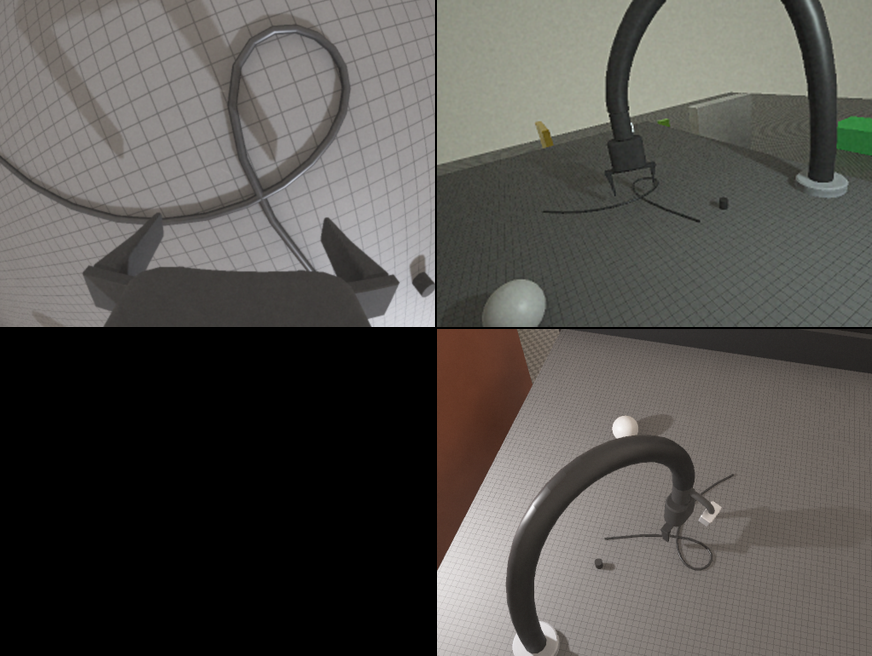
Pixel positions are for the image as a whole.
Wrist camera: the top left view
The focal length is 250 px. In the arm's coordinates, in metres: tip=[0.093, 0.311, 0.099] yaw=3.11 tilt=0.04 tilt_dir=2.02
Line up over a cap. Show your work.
Cap: pixel (424, 284)
Where the gripper would land: (242, 207)
Offset right in the picture ≈ 0.163 m
Offset up in the picture ≈ -0.083 m
Picture right, in the arm's axes = (cos(yaw), sin(yaw)) = (cos(3.11), sin(3.11)) = (-1.000, 0.032)
Picture up, in the arm's axes = (-sin(yaw), cos(yaw)) = (-0.032, -1.000)
Move = offset right · picture right + offset up · picture up = 0.163 · (-1.000, 0.032) + (-0.083) · (-0.032, -1.000) = (-0.160, 0.088) m
Target = tip + move = (0.093, 0.311) + (-0.160, 0.088) = (-0.067, 0.399) m
Distance to move = √((-0.160)² + 0.088²) = 0.183 m
Lined up before moving (within 0.02 m)? 0.183 ≥ 0.02, so no
